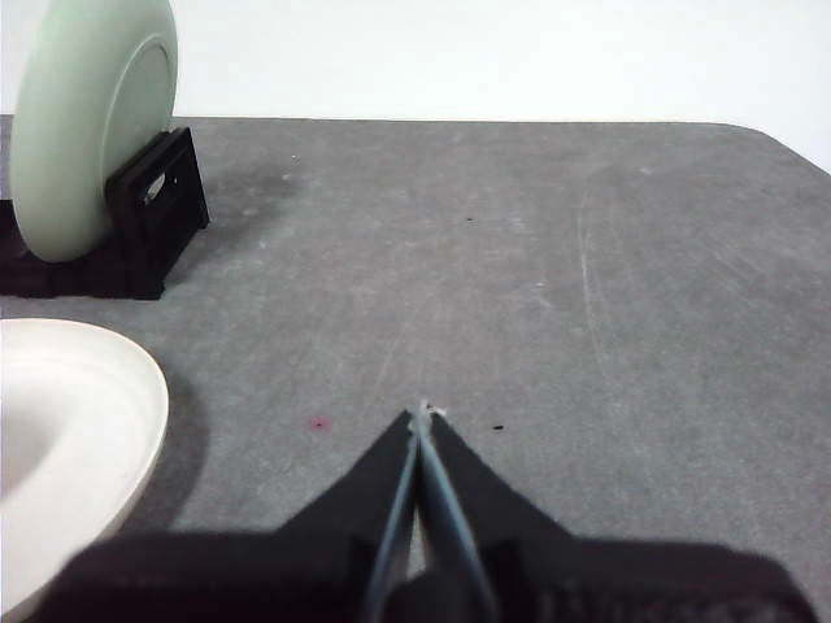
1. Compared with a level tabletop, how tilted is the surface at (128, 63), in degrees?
Approximately 72 degrees.
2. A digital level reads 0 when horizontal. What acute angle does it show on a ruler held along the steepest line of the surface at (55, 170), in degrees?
Approximately 74 degrees.
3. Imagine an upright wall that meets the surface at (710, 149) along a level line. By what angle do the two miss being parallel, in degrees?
Approximately 90 degrees.
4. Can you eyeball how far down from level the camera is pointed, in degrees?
Approximately 34 degrees.
